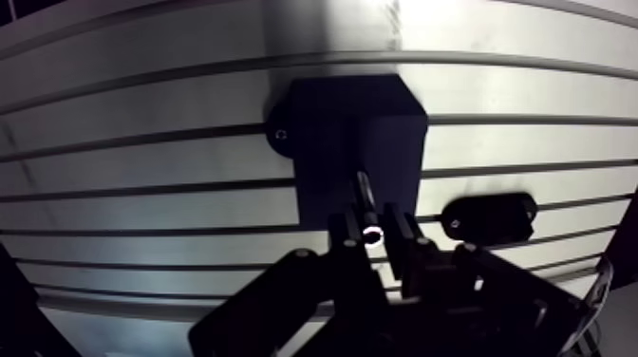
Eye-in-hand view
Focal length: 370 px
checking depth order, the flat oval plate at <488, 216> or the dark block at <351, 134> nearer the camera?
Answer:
the dark block
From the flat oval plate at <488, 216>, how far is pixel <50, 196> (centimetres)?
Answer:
approx. 43 centimetres
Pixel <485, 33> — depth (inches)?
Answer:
approx. 9 inches
